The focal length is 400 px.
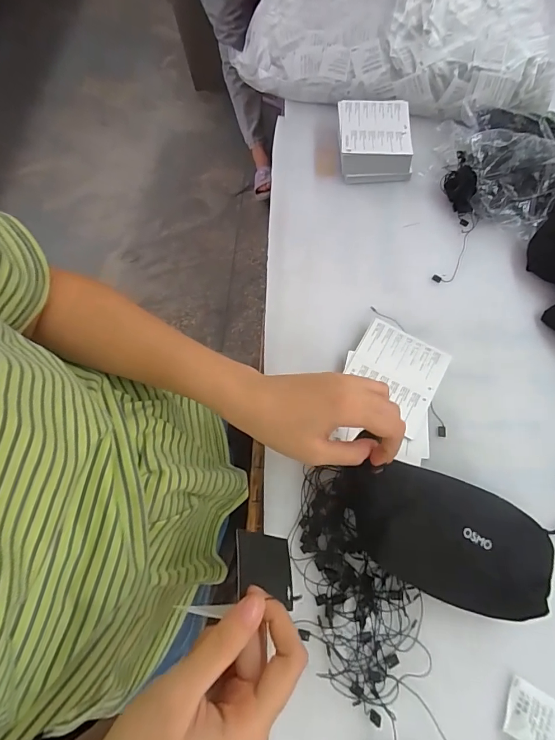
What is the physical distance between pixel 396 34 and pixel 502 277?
348mm

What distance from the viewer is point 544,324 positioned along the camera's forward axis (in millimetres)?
429

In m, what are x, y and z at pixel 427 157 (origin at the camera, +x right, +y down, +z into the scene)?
(0.208, -0.296, 0.510)

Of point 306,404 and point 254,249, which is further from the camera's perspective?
point 254,249

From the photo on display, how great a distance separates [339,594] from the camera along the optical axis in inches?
14.46

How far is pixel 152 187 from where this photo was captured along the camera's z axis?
1625 mm

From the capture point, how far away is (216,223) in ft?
4.752

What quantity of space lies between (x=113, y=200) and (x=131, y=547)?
5.523ft

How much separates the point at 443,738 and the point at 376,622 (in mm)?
88

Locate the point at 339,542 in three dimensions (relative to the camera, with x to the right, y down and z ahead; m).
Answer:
(0.058, 0.153, 0.378)

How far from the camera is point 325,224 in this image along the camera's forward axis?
50.3 centimetres

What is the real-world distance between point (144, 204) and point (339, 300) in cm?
142.0

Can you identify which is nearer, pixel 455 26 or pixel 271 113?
pixel 455 26

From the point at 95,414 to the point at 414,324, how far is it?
1.059ft

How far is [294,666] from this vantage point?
237mm

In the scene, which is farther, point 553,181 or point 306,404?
point 553,181

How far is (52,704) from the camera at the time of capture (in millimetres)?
303

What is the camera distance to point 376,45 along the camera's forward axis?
47.6cm

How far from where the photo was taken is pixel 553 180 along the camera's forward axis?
42.1 cm

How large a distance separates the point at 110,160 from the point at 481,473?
1.893 m

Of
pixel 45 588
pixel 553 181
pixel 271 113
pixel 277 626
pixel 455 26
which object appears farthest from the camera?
pixel 271 113

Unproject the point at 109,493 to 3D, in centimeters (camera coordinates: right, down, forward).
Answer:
(-11.6, 8.3, 30.3)

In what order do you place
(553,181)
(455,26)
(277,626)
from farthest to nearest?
(455,26)
(553,181)
(277,626)
